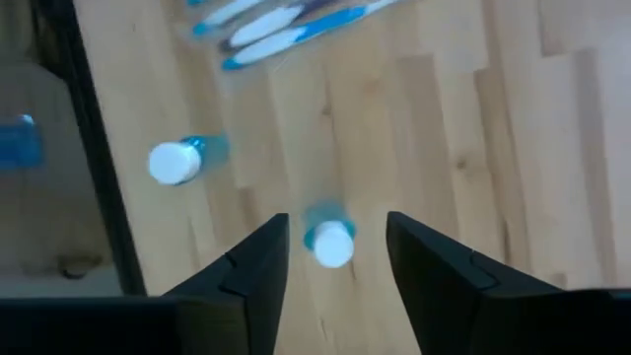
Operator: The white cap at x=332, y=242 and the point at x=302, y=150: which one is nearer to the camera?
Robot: The white cap at x=332, y=242.
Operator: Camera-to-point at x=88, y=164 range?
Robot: 26.6 centimeters.
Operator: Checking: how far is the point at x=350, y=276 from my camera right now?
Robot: 27.8 centimeters.
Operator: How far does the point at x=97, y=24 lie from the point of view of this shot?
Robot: 25.0 centimeters.
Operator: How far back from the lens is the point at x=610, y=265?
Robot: 27.8 centimeters.
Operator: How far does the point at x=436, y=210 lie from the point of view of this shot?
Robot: 27.1 centimeters.
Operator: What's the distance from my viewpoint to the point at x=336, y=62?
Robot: 25.6 centimeters.
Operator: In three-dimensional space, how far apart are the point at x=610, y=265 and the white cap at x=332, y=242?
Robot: 27.2 centimeters.
